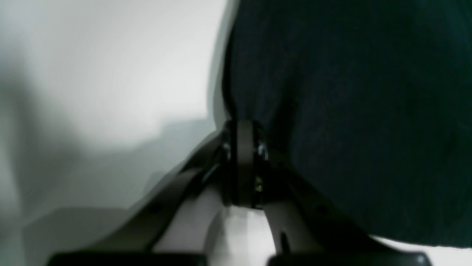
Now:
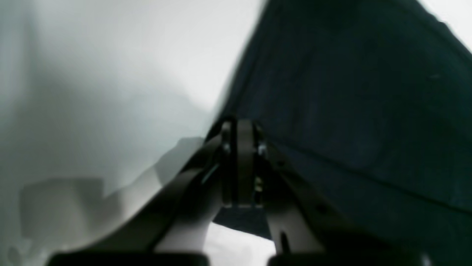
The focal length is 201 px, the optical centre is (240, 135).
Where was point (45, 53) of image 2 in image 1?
out of view
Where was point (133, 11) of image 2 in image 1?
out of view
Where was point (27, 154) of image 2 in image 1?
out of view
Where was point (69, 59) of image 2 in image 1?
out of view
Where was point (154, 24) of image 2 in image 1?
out of view
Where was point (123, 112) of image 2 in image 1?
out of view
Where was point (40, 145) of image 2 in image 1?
out of view
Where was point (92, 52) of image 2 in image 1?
out of view
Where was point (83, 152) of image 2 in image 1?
out of view
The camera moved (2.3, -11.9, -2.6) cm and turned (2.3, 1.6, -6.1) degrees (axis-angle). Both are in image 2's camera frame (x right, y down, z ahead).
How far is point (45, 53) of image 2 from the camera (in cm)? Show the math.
In image 1: out of view, so can't triangulate
Estimated depth ≈ 15.6 cm
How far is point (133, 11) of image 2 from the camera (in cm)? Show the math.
In image 1: out of view, so can't triangulate
Estimated depth ≈ 17.4 cm
